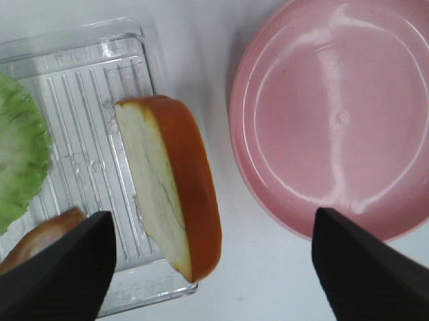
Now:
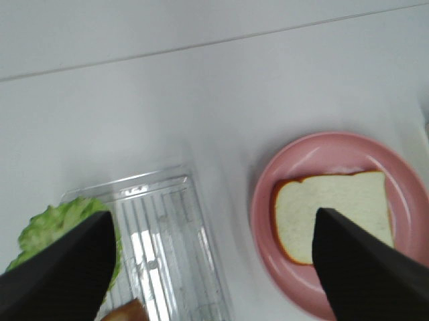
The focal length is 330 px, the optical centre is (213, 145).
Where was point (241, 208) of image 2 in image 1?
[220, 94]
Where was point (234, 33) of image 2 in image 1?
out of view
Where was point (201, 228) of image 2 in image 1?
hidden
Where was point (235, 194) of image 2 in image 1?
[213, 75]
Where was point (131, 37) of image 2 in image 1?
out of view
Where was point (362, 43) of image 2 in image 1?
out of view
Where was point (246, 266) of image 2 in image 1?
[223, 171]
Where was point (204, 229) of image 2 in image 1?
hidden
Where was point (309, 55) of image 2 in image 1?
out of view
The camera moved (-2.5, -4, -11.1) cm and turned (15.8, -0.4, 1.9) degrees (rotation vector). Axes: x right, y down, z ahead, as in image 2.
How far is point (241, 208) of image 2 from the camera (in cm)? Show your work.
In image 1: (220, 94)
Lens distortion: small
Corrected for the turn = (220, 94) rotated by (-15.8, 0.4, -1.9) degrees = (222, 185)
Disparity in y = 185 - 208 = -23 px
Pixels from centre = 185 - 145 = 40 px
Depth = (focal length · move down - pixels from centre · move ahead) / disparity = (330 · (-4) - 40 · (-11.1)) / (-23) = (-1320 - (-444)) / (-23) = -876 / (-23) = 38.1 cm
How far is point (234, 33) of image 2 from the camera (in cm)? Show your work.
In image 1: out of view, so can't triangulate
Estimated depth ≈ 42.6 cm
